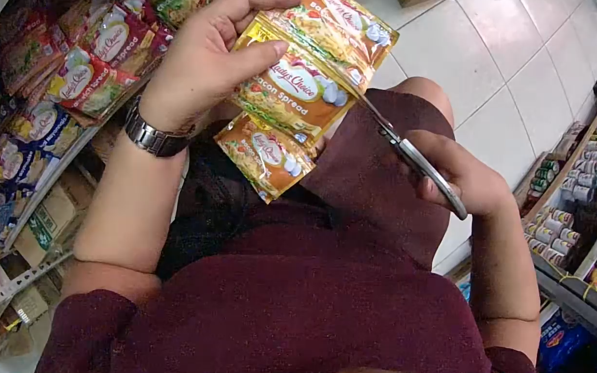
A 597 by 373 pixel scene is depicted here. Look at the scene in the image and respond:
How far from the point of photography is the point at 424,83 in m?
0.434

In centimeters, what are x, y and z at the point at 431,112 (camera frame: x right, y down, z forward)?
(21.0, -11.3, 42.0)

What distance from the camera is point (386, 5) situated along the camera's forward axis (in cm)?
82.3

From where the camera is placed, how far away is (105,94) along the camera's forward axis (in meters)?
0.344

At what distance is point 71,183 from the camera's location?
1.644 feet

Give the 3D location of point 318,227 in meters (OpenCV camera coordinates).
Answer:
(0.024, 0.049, 0.350)

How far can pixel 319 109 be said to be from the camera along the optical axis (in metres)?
0.244

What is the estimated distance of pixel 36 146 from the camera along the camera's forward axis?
1.129 feet

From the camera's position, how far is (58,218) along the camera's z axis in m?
0.501

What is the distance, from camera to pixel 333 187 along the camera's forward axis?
37.7 cm

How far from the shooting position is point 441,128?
1.380 ft

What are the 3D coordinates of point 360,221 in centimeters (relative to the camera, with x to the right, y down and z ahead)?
(7.5, 4.2, 35.3)

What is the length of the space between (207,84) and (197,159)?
236 millimetres
